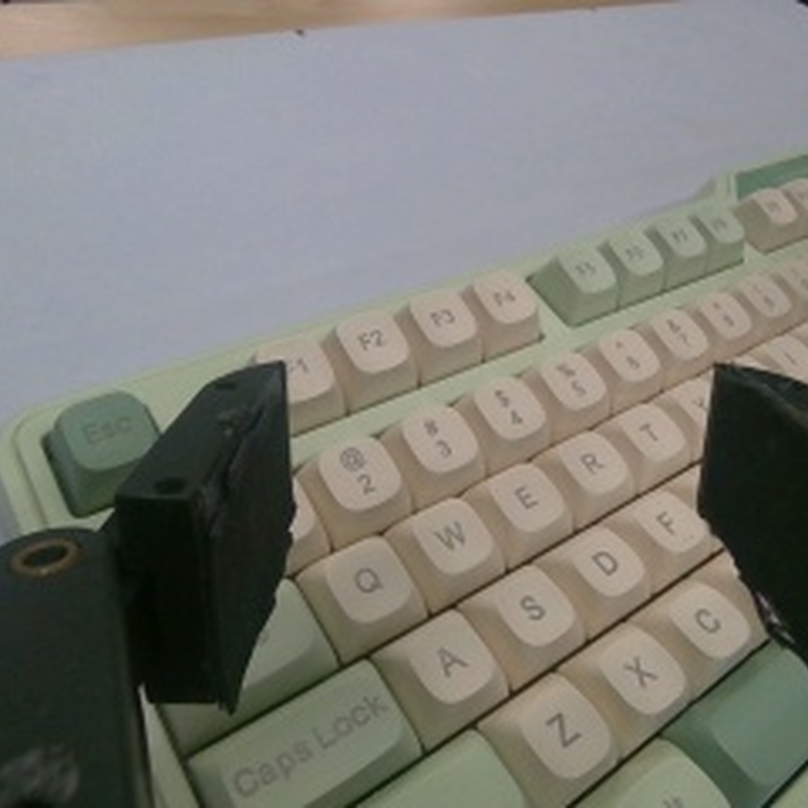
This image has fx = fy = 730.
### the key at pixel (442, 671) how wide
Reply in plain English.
Around 16 mm across.

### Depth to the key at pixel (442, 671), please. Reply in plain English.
About 120 mm from the camera.

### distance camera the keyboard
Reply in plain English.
126 mm from the camera.

